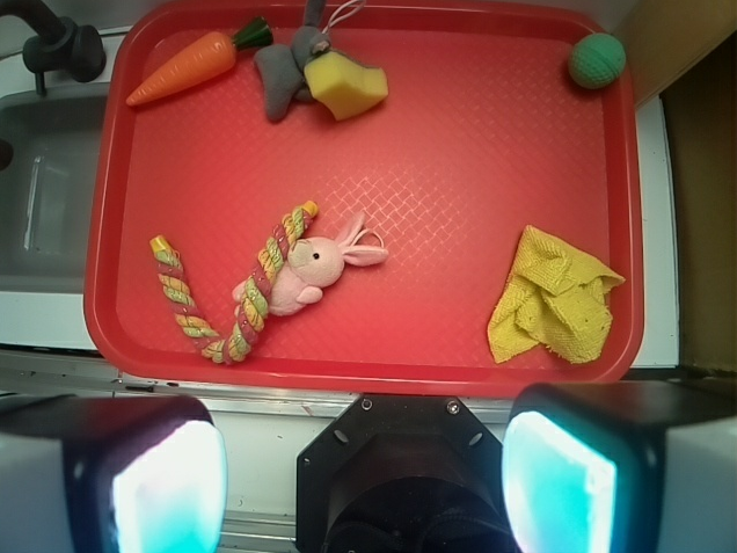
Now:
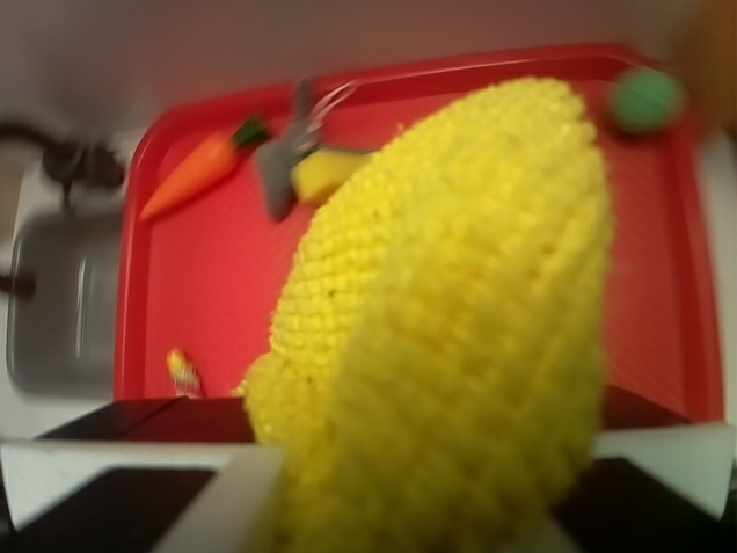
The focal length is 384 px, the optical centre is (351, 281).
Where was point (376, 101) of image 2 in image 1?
[376, 25]
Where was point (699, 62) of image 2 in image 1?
[647, 36]
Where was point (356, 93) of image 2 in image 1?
[359, 14]
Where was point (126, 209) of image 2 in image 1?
[111, 93]
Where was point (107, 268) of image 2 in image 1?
[81, 154]
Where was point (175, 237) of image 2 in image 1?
[162, 127]
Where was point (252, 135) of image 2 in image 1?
[255, 35]
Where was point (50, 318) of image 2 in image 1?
[11, 203]
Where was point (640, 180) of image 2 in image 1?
[588, 127]
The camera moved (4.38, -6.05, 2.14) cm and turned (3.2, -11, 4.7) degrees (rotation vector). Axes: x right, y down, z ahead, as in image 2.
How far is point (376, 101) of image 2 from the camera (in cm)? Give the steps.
Same point in image 1: (376, 25)
Lens distortion: too large to triangulate
Estimated depth: about 28.6 cm
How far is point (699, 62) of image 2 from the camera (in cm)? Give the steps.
Same point in image 1: (647, 36)
Lens distortion: too large to triangulate
Estimated depth: about 21.4 cm
